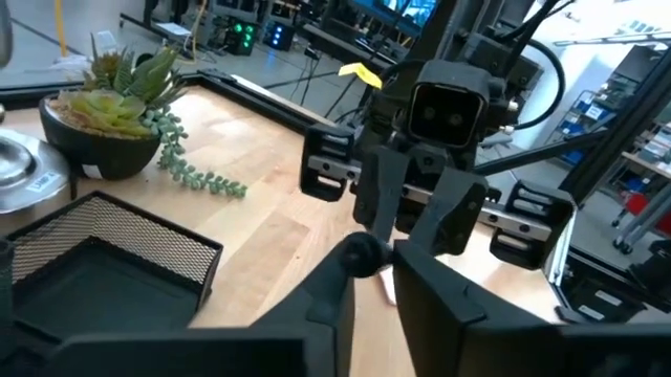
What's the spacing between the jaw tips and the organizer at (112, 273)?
approximately 22.5 centimetres

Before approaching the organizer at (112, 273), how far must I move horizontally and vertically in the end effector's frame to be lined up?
left 17.5 centimetres, down 8.5 centimetres

